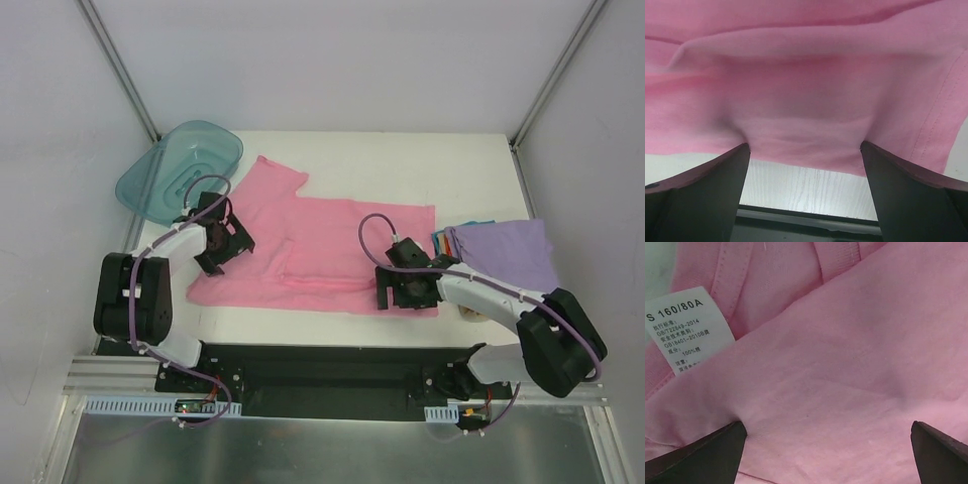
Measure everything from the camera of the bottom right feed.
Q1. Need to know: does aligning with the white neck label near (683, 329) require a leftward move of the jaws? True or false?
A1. True

